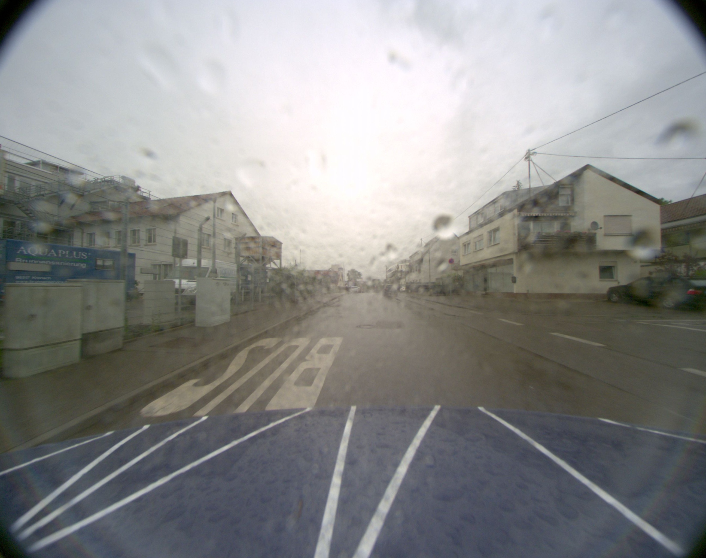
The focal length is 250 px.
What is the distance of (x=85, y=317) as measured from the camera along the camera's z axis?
448cm

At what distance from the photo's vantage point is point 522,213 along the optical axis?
60.1ft

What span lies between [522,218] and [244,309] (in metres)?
19.6

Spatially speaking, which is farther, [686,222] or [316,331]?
[686,222]

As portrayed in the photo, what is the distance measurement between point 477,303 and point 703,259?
17.0 metres

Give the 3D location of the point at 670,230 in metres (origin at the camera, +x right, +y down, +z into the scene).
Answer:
(26.69, -4.33, 20.95)

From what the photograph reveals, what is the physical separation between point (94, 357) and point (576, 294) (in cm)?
2509

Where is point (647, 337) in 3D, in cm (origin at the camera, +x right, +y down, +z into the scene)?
(884, 169, 748)

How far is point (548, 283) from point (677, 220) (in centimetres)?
1407

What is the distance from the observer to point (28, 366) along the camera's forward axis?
3.74 metres

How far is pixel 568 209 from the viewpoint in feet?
59.4

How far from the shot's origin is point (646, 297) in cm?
1418

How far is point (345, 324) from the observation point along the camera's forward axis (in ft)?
31.7

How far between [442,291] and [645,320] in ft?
57.3

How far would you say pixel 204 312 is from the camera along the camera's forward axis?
769cm

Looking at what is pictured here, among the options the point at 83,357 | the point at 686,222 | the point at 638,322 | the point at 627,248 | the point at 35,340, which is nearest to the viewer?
the point at 35,340

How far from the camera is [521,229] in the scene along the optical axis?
873 inches

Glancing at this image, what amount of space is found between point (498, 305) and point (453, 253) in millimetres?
33503

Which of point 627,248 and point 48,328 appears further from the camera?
point 627,248

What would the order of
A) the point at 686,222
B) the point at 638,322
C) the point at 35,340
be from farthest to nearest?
1. the point at 686,222
2. the point at 638,322
3. the point at 35,340

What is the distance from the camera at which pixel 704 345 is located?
660 centimetres

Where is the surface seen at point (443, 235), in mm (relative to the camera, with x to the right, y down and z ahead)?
(16986, -8904, 47474)

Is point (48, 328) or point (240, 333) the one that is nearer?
point (48, 328)
